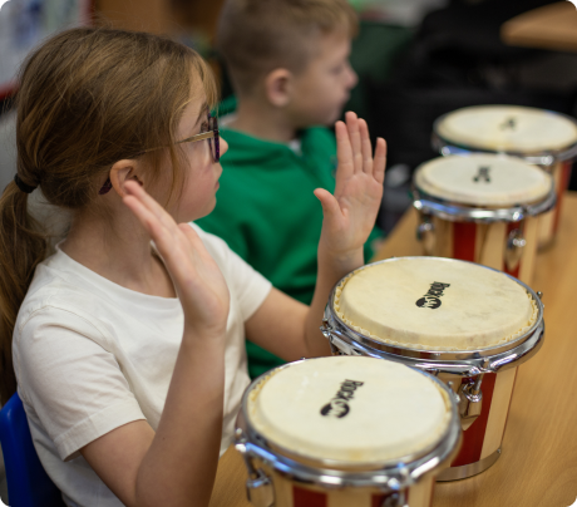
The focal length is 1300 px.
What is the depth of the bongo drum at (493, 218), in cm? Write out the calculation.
Edge pixels: (413, 204), (554, 204)
True span ≈ 16.8 cm
Span in pixels = 554 - 413 = 141 px
Distance = focal length * true span / span in pixels = 1300 * 16.8 / 141 = 154.9 cm
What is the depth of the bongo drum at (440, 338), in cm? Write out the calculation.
Edge pixels: (441, 257), (441, 481)
True span ≈ 21.9 cm
Span in pixels = 481 - 257 = 224 px
Distance = focal length * true span / span in pixels = 1300 * 21.9 / 224 = 127.1 cm
